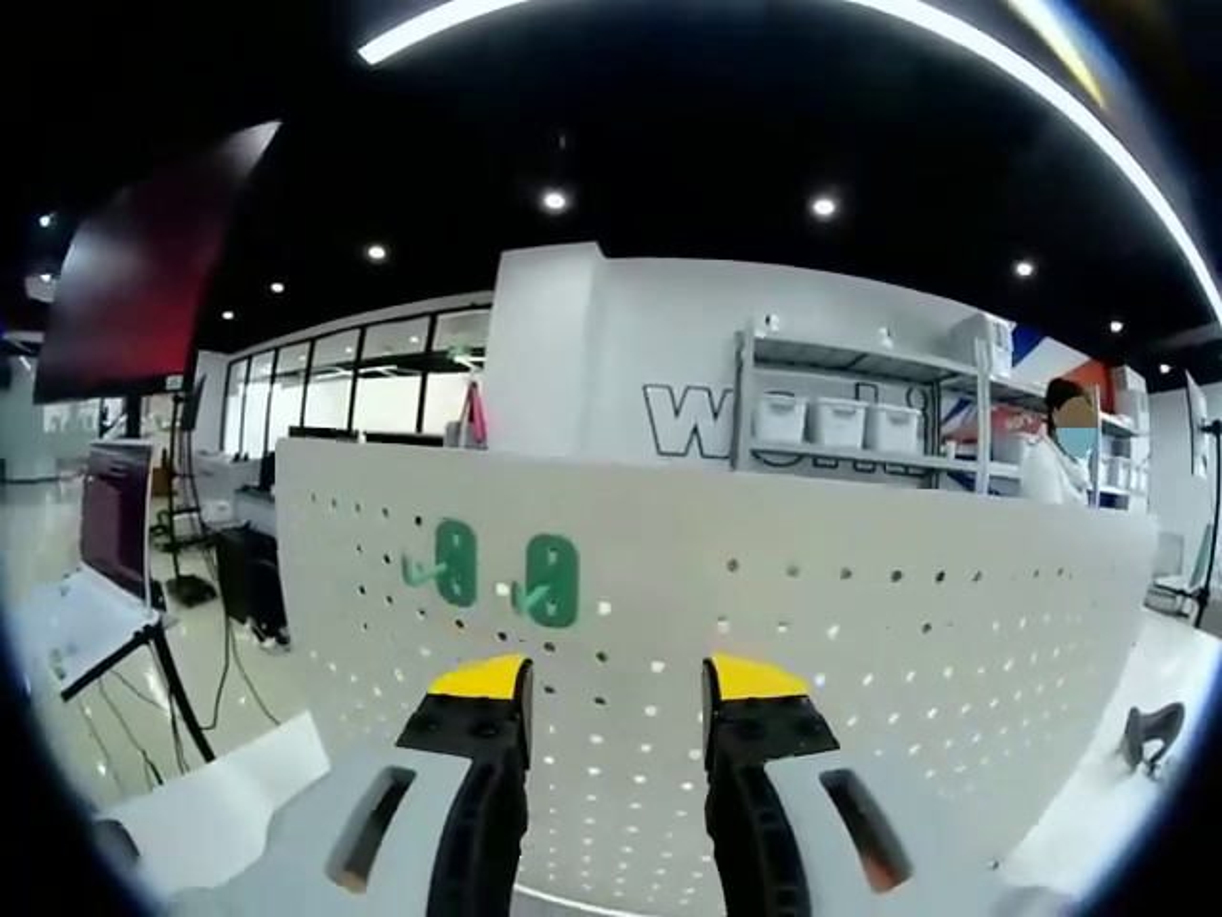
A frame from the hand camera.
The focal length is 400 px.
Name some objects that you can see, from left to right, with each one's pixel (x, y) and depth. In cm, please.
1. white pegboard: [711, 629], 16.0 cm
2. white storage bin: [778, 417], 189.4 cm
3. white storage bin: [835, 423], 181.7 cm
4. white storage bin: [888, 428], 172.5 cm
5. metal shelf rack: [940, 377], 187.9 cm

